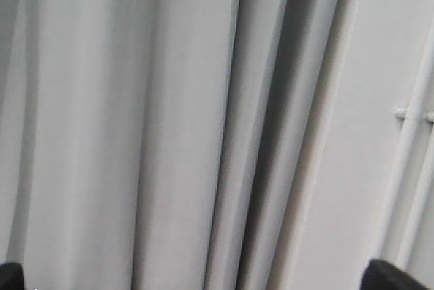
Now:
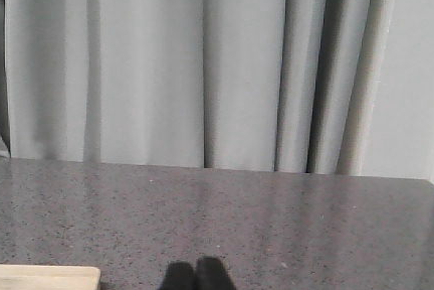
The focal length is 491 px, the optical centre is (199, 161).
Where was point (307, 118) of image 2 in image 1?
[237, 255]
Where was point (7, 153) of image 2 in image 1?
out of view
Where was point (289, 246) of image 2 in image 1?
out of view
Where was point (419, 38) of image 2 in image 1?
[343, 190]
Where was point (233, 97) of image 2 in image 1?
[165, 229]
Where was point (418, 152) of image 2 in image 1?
out of view
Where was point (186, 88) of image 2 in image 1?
[118, 219]
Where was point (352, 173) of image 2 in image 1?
out of view
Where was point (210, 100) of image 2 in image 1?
[142, 230]
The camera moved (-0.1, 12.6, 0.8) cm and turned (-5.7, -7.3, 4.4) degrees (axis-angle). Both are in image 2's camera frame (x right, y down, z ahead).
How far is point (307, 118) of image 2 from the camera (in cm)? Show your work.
In image 1: (237, 255)
Lens distortion: small
Corrected for the turn = (237, 255) rotated by (5.7, 7.3, -4.4) degrees = (305, 201)
Parallax in y = 201 - 118 = 83 px
Pixels from centre = 201 - 161 = 40 px
Depth = (focal length * move down - pixels from centre * move ahead) / parallax = (491 * 12.6 - 40 * 0.8) / 83 = (6186.6 - 32) / 83 = 6154.6 / 83 = 74.2 cm
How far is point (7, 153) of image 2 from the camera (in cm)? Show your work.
In image 1: out of view, so can't triangulate
Depth ≈ 75.0 cm
